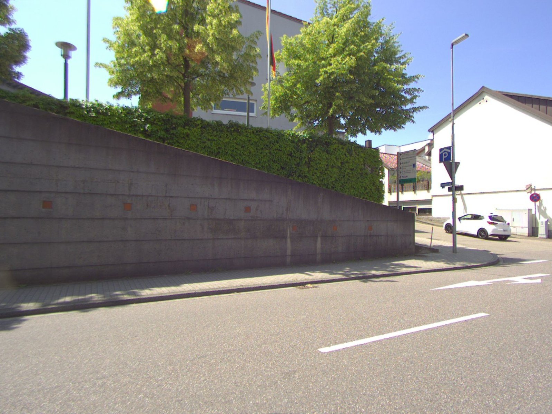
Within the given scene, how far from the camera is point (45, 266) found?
693cm

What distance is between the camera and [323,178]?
13043 mm

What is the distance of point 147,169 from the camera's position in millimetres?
7896

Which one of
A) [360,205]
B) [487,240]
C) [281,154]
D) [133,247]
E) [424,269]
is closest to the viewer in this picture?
[133,247]

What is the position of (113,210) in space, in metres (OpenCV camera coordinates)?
(-3.60, 0.07, 7.56)

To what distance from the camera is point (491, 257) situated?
1191 centimetres

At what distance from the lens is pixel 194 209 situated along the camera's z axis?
8501 mm

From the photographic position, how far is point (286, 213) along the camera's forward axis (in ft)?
32.0

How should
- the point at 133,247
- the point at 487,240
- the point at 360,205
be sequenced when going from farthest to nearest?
1. the point at 487,240
2. the point at 360,205
3. the point at 133,247

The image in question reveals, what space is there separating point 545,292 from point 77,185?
31.2 ft

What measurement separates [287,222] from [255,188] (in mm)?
1433

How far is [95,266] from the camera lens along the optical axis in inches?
292

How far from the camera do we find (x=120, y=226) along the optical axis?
7651 millimetres

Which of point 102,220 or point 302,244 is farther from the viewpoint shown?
point 302,244

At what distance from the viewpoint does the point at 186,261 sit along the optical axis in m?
8.33

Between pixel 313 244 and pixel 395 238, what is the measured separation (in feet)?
11.9

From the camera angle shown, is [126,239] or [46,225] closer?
[46,225]

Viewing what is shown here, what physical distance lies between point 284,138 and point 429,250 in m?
6.74

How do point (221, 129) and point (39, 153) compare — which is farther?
point (221, 129)

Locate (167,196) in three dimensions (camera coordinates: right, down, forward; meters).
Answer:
(-2.60, -0.23, 8.14)

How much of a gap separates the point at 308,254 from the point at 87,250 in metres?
5.80

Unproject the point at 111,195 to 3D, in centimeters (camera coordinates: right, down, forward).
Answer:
(-363, -25, 753)

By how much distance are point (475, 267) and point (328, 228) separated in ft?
14.7
